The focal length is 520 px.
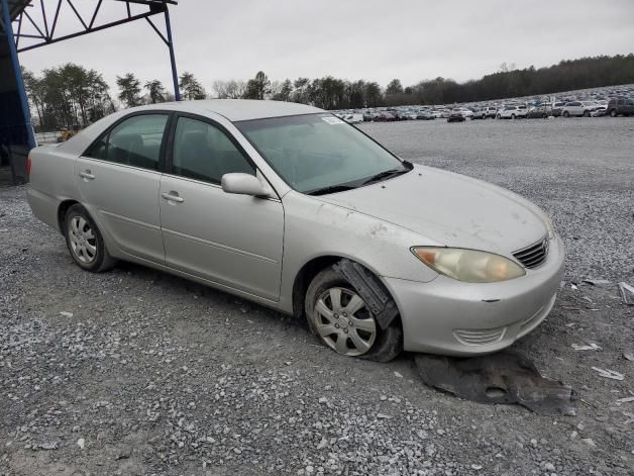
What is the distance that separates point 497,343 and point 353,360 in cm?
87

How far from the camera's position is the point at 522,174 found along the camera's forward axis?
36.0 ft

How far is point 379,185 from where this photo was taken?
3588mm

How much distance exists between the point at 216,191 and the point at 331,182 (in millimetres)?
812

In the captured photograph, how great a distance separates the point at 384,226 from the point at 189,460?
5.24ft

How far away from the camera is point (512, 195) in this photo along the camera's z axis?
3.92 metres

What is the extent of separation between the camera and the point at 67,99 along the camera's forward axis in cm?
6527

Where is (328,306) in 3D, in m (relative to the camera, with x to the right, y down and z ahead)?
(0.07, 0.44, 3.30)

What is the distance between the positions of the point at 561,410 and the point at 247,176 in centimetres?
226

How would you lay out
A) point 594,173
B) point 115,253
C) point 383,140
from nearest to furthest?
point 115,253, point 594,173, point 383,140

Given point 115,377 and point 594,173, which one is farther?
point 594,173

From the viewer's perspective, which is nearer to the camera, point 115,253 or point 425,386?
point 425,386

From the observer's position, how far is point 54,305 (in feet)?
13.8

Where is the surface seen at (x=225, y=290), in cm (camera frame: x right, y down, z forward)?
(-68, 39, 381)

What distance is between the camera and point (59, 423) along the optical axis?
8.91 ft

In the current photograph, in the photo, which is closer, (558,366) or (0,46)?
(558,366)

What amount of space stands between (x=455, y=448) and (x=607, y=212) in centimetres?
567

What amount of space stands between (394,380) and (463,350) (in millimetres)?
447

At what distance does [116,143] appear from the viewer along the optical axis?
445cm

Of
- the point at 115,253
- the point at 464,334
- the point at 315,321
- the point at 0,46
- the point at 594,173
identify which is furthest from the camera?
the point at 0,46

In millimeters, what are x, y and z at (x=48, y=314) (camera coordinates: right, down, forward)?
(-2105, 603, 4042)

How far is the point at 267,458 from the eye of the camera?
2.45 metres

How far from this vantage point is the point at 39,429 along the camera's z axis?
2.68 meters
